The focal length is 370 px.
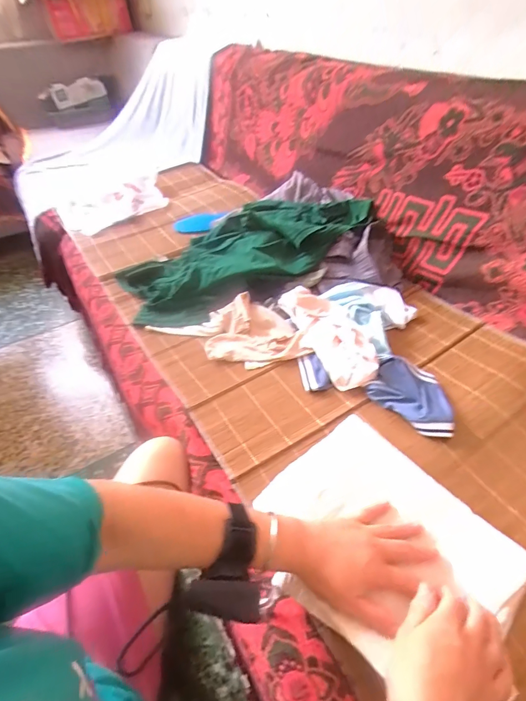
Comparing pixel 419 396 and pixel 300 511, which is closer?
pixel 300 511

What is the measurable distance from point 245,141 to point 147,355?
0.85 meters

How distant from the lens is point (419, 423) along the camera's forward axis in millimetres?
581

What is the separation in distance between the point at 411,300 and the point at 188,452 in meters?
0.57

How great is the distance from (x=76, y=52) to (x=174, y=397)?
6.034 feet

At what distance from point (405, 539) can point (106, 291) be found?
0.81m

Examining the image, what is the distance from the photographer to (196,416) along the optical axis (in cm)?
62.4

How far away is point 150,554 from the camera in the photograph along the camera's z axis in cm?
33.6

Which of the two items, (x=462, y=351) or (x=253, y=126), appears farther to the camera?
(x=253, y=126)

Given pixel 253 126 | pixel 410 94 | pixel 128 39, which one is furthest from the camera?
pixel 128 39

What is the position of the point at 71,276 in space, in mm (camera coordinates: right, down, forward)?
(-553, -213, 1062)

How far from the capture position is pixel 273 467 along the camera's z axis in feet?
1.84

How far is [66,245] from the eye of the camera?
3.685 feet

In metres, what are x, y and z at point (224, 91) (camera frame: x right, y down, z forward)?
(-0.124, -0.827, 1.184)

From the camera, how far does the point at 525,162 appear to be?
0.62 m

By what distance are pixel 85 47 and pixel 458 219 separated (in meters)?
1.82

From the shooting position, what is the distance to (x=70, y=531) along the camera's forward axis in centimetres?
28.8

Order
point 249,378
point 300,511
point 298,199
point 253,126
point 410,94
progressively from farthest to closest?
point 253,126
point 298,199
point 410,94
point 249,378
point 300,511

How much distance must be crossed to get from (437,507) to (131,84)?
81.58 inches

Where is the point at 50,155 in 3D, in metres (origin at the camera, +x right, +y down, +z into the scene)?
(-0.908, -0.830, 1.569)

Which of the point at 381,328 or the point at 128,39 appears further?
the point at 128,39

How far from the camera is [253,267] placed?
2.793ft

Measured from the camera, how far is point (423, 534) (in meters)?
0.46
